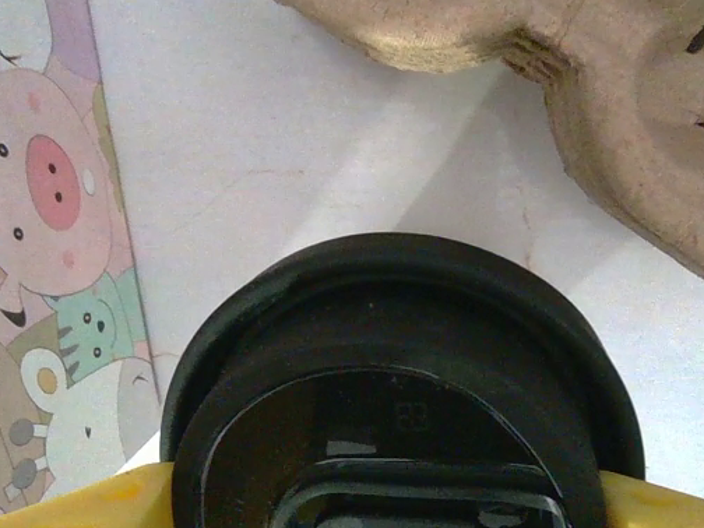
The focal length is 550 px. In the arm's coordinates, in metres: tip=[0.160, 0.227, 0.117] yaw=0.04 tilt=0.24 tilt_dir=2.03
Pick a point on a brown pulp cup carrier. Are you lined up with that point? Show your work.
Brown pulp cup carrier: pixel (662, 106)
Going straight down, the gripper lands at: (387, 498)
Offset right in the picture ≈ 0.062 m
Offset up in the picture ≈ 0.070 m
Picture right, in the arm's axes = (cos(yaw), sin(yaw)) = (cos(0.04), sin(0.04)) = (0.999, 0.040)
Picture up, in the arm's axes = (-sin(yaw), cos(yaw)) = (-0.040, 0.999)
Move = offset right × picture right + offset up × picture up = 0.062 × (0.999, 0.040) + 0.070 × (-0.040, 0.999) = (0.059, 0.072) m
New position = tip + move = (0.160, 0.227) + (0.059, 0.072) = (0.219, 0.299) m
Distance to move = √(0.059² + 0.072²) = 0.093 m
Lined up (within 0.02 m)? 0.093 ≥ 0.02, so no
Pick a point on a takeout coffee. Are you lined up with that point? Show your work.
Takeout coffee: pixel (397, 386)
Going straight down, the gripper lands at: (387, 498)
Offset right in the picture ≈ 0.002 m
Offset up in the picture ≈ 0.026 m
Picture right, in the arm's axes = (cos(yaw), sin(yaw)) = (cos(0.04), sin(0.04)) = (0.999, 0.040)
Picture up, in the arm's axes = (-sin(yaw), cos(yaw)) = (-0.040, 0.999)
Move = offset right × picture right + offset up × picture up = 0.002 × (0.999, 0.040) + 0.026 × (-0.040, 0.999) = (0.001, 0.026) m
New position = tip + move = (0.160, 0.227) + (0.001, 0.026) = (0.161, 0.253) m
Distance to move = √(0.001² + 0.026²) = 0.026 m
Lined up (within 0.02 m)? 0.026 ≥ 0.02, so no
